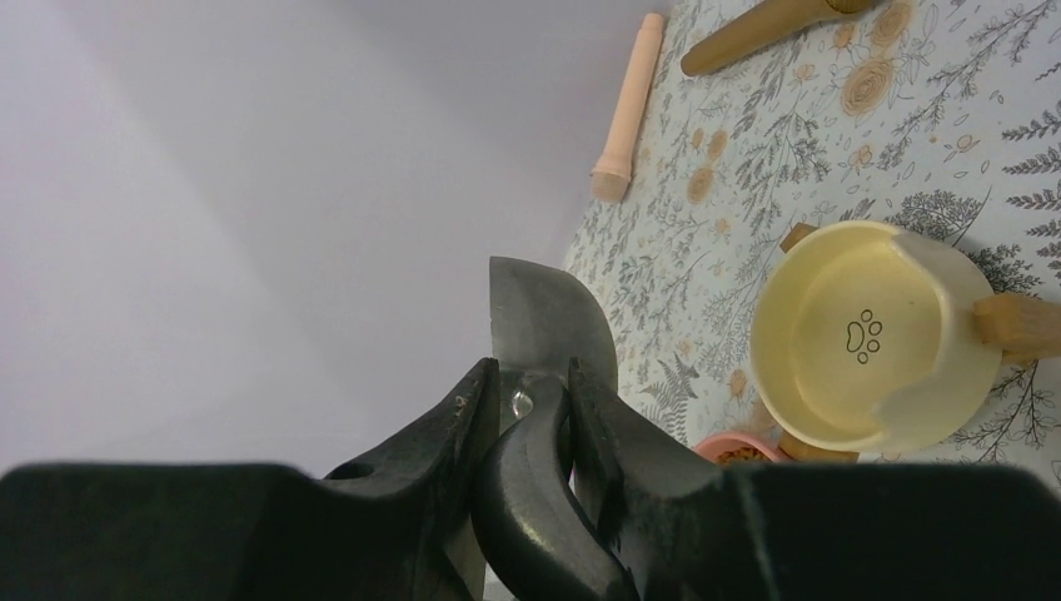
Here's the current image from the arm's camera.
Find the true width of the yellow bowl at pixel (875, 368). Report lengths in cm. 12.6 centimetres
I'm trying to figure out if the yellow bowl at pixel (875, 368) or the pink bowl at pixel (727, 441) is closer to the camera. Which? the yellow bowl
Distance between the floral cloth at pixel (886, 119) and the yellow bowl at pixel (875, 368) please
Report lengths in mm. 172 millimetres
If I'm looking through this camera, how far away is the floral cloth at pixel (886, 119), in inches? 13.9 inches
